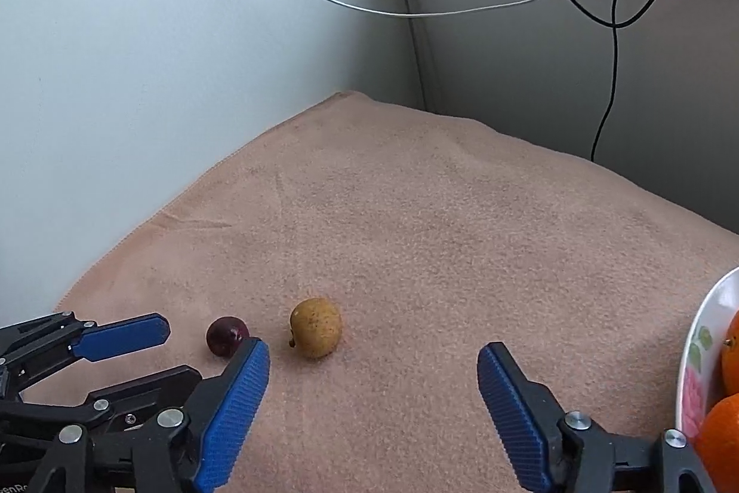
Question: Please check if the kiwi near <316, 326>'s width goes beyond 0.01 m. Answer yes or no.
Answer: yes

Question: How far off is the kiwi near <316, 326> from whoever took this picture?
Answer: about 0.175 m

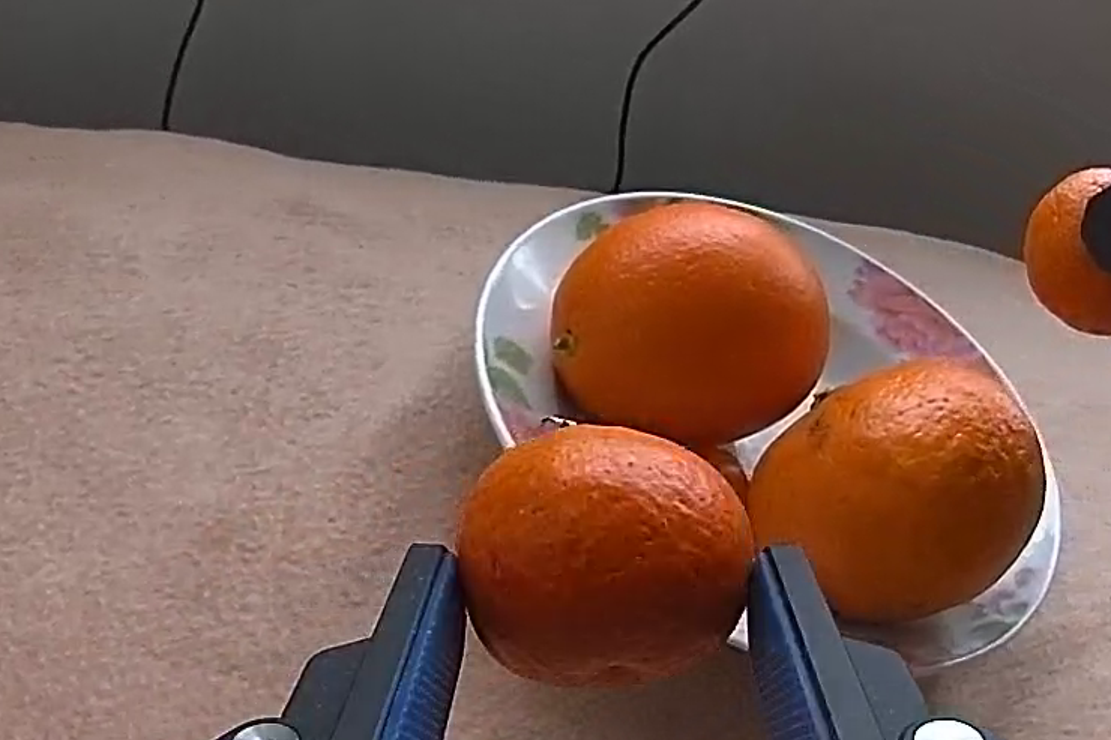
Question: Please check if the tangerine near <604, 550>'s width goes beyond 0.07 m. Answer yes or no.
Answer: no

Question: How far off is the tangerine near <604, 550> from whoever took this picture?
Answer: about 0.108 m

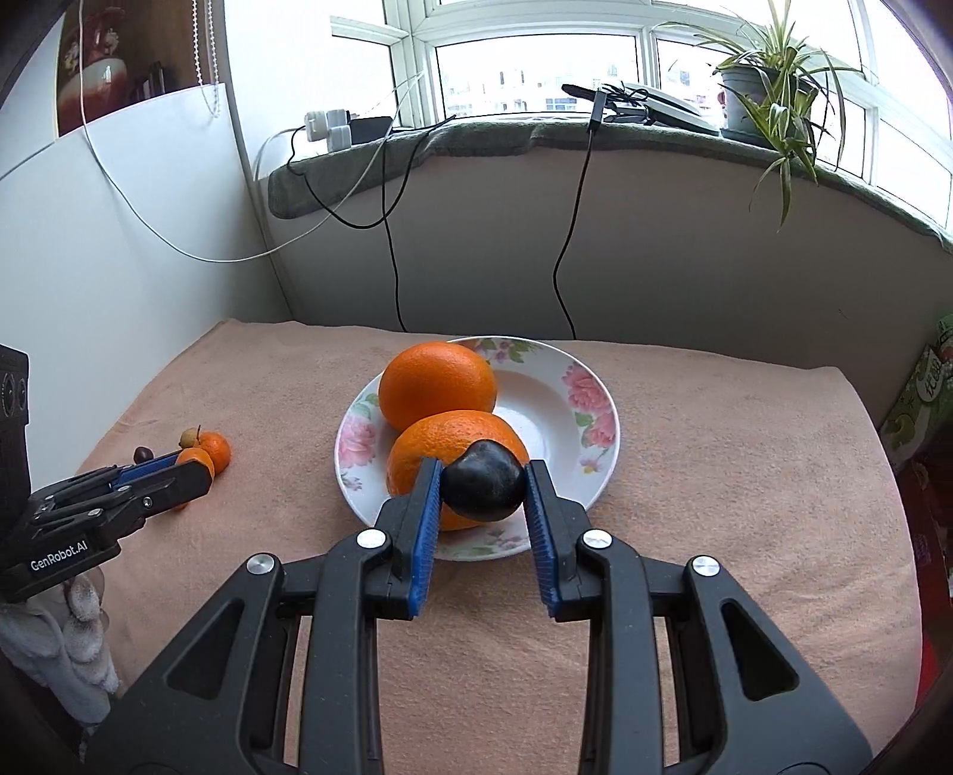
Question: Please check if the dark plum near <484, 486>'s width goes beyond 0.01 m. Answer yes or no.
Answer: yes

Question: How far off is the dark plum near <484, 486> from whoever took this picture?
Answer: about 0.109 m

